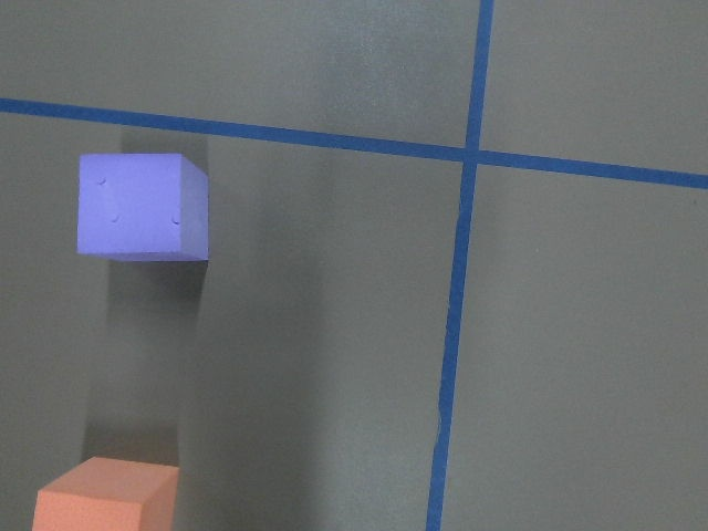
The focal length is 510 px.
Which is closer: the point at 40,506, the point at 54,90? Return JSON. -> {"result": "point at 40,506"}
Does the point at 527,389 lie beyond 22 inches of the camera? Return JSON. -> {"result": false}
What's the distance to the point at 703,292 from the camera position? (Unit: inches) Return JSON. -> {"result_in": 14.4}
